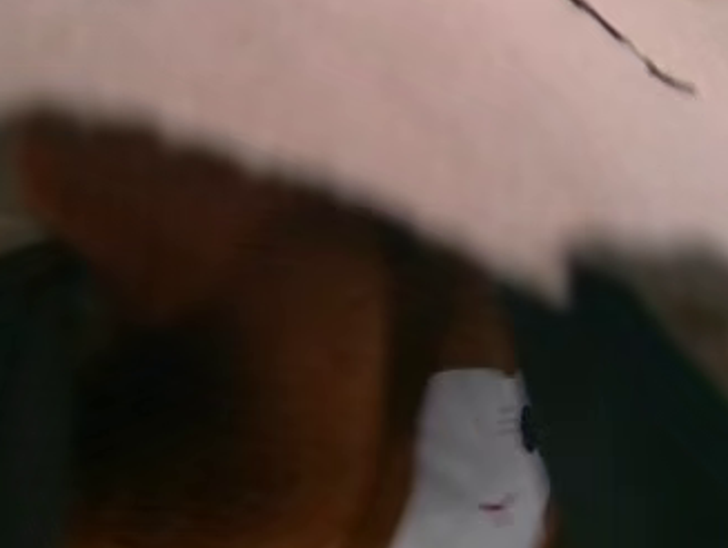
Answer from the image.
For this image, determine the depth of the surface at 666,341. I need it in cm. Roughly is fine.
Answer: 9
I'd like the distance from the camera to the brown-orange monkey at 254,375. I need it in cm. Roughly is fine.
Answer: 10
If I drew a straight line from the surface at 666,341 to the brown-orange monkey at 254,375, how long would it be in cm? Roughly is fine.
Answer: 4
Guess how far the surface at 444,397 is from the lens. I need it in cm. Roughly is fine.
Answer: 10
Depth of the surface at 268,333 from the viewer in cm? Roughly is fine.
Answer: 10
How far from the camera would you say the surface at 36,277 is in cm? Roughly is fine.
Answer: 9
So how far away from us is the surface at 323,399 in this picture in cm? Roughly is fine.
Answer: 10
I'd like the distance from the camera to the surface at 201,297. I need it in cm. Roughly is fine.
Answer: 10
